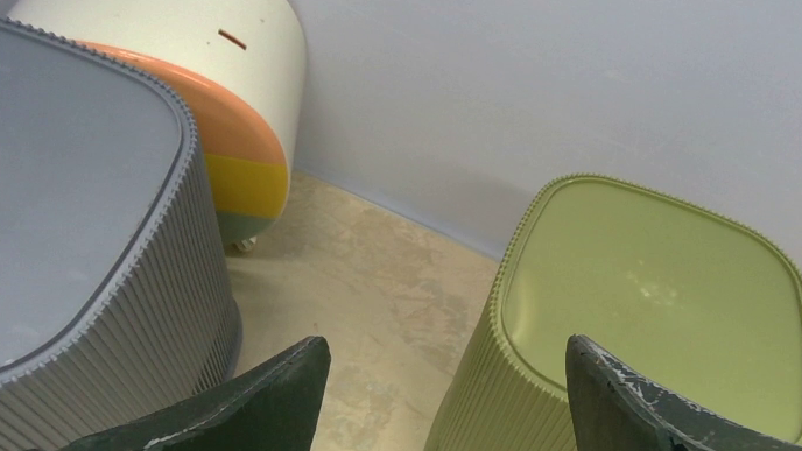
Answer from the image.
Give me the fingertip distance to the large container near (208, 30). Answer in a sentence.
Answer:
Measured from the fingertips, the large container near (208, 30) is 367 millimeters away.
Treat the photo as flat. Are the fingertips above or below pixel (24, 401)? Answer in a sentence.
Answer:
The fingertips appear above pixel (24, 401) in the photo.
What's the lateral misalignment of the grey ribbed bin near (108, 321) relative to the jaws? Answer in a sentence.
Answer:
Lining my fingers up with the grey ribbed bin takes a sideways move of 159 millimeters left.
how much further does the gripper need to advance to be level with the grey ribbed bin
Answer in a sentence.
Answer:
The forward offset of the grey ribbed bin from the gripper's fingertips along the approach axis is 50 millimeters.
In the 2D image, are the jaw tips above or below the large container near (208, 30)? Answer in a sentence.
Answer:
In the 2D image, the jaw tips are below the large container near (208, 30).
